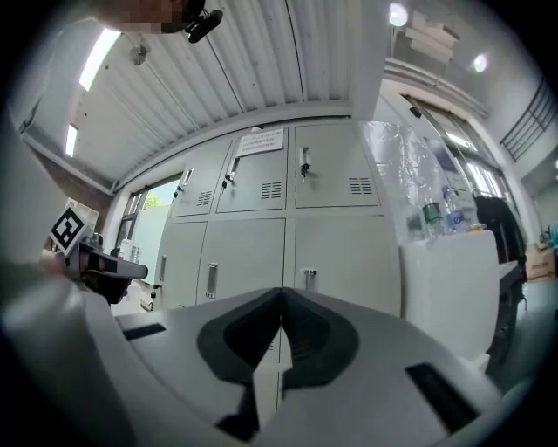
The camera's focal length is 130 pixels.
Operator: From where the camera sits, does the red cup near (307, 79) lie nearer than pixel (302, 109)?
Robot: I don't see the red cup anywhere in the frame.
